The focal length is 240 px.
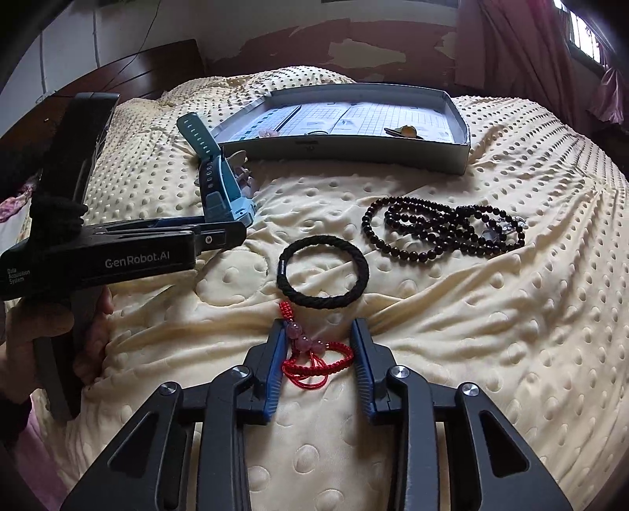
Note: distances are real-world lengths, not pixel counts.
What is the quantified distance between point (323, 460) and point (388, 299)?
0.079 metres

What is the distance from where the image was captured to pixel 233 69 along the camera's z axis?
1061mm

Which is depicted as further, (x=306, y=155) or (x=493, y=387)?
(x=306, y=155)

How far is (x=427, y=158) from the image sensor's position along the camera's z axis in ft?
0.642

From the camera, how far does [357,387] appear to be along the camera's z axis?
0.086m

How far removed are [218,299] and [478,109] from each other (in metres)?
0.471

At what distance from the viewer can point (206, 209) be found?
16.3cm

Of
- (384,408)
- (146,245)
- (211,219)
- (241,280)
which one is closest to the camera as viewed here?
(384,408)

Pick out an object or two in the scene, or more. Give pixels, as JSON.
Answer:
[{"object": "black braided round band", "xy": [322, 271]}]

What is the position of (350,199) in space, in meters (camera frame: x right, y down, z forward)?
(0.027, -0.053, 0.188)

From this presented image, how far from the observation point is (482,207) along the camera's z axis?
0.143 m

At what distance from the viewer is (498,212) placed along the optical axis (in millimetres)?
138

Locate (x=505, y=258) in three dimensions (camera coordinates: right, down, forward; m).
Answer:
(0.117, -0.005, 0.116)

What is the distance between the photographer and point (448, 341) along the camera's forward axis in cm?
9.3

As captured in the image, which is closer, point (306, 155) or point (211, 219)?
point (211, 219)

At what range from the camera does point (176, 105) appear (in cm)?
45.8

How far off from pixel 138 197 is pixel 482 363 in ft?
1.064

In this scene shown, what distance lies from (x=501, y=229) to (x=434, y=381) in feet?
0.363
